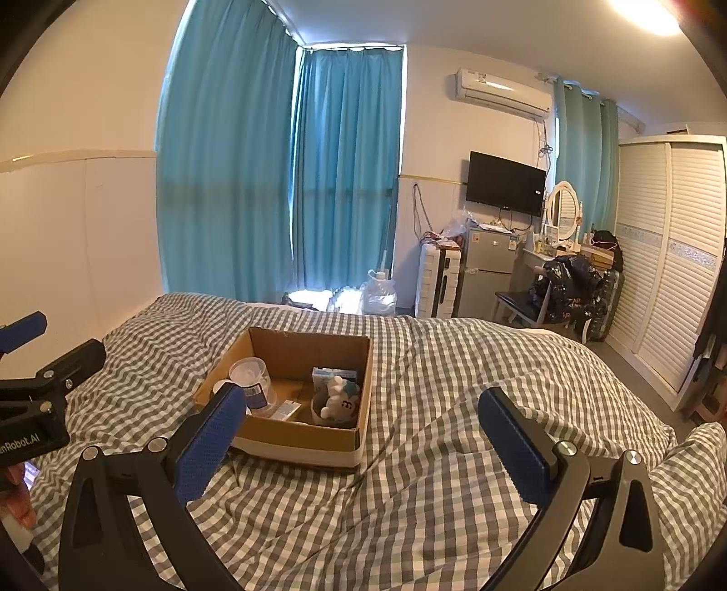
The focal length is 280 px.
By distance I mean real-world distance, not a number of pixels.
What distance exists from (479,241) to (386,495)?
1921 millimetres

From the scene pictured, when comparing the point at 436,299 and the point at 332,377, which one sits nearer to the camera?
the point at 332,377

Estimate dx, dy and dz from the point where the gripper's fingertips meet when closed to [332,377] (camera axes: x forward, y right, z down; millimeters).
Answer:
(304, -50, 78)

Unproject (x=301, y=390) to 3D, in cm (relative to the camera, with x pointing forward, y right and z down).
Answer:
(46.7, -10.8, 14.9)

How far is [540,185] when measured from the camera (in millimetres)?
1903

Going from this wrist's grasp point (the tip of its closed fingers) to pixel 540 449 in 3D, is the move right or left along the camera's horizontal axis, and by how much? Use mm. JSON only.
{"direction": "right", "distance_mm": 52}

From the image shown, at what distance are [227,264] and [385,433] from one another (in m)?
1.406

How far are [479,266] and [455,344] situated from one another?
1.609 meters

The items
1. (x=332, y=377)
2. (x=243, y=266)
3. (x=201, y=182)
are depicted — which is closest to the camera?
(x=332, y=377)

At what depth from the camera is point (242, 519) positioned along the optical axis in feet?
0.775

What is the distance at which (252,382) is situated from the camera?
0.374m

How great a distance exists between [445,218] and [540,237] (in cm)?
84.4

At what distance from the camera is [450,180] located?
2.088m

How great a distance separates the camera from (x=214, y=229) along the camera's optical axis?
1295mm

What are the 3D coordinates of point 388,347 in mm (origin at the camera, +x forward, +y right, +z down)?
(571, 51, 87)

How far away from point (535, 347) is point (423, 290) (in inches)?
62.45

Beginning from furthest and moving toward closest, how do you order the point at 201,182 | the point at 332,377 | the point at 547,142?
the point at 547,142
the point at 201,182
the point at 332,377

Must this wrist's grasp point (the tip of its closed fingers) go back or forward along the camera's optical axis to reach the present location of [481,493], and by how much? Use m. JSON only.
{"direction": "forward", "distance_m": 0.074}

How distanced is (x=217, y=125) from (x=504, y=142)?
217.1 cm

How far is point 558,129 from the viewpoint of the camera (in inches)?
66.94

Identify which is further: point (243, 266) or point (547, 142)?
point (547, 142)

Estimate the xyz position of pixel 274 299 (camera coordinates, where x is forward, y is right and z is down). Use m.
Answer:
(2.129, -0.700, -0.040)

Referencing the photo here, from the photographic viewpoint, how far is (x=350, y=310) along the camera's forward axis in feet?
6.859

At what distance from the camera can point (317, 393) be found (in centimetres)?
42.9

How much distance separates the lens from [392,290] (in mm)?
1915

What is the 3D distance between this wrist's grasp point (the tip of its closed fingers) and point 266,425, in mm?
222

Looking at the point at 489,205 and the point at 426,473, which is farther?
the point at 489,205
